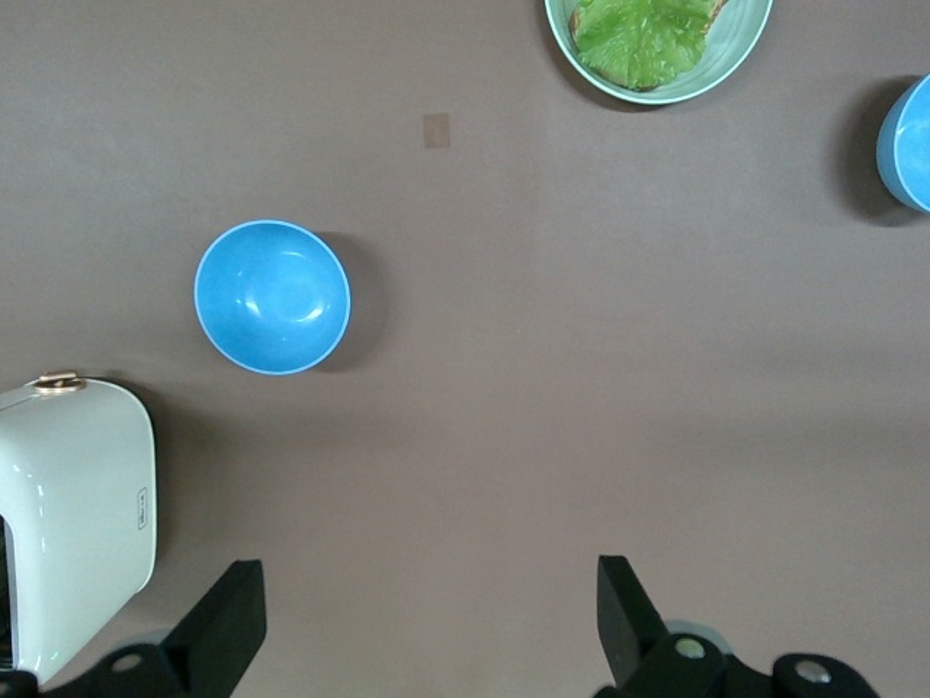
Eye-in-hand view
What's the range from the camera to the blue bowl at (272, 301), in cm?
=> 53.0 centimeters.
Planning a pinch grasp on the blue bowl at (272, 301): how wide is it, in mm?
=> 133 millimeters.
